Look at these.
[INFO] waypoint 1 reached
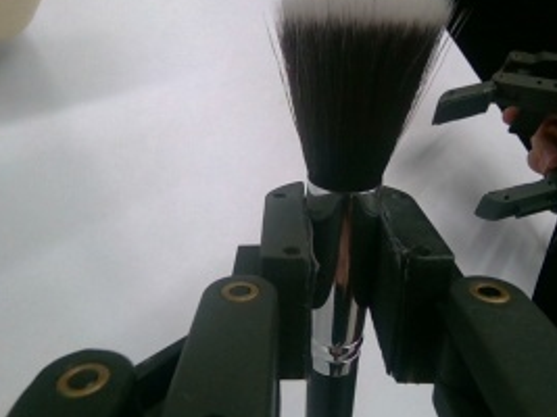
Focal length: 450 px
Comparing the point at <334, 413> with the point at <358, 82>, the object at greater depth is the point at <334, 413>.
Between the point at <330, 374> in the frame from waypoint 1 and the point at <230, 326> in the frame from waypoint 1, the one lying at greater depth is the point at <330, 374> in the frame from waypoint 1.
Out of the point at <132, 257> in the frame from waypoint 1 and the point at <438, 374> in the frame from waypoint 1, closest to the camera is the point at <438, 374> in the frame from waypoint 1.
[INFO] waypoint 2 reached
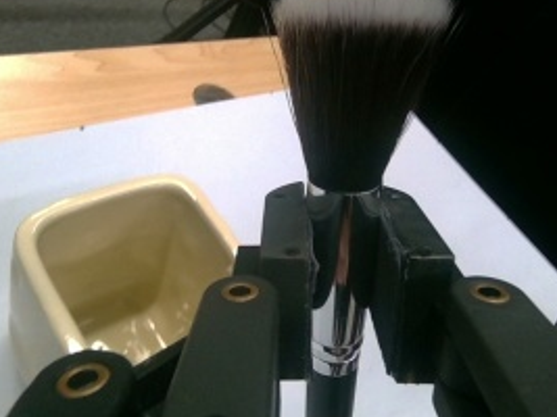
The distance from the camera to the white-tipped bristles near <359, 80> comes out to 3.1 inches.
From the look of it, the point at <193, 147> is 14.9 inches from the camera.
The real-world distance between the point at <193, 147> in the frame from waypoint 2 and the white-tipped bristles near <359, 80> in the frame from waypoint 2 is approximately 12.3 inches.
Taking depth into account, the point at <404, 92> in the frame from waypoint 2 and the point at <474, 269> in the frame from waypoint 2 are 16.6 inches apart.
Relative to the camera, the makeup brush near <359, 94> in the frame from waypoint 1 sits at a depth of 3.1 inches.
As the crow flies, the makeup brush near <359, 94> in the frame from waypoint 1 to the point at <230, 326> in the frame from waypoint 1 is 1.7 inches.
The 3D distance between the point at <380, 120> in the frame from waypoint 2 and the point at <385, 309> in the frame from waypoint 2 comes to 1.4 inches.
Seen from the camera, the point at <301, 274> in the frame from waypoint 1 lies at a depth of 3.1 inches.
